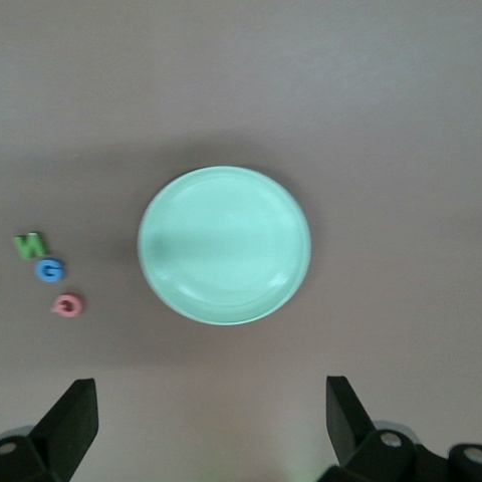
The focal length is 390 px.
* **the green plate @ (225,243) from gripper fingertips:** 31.8 cm
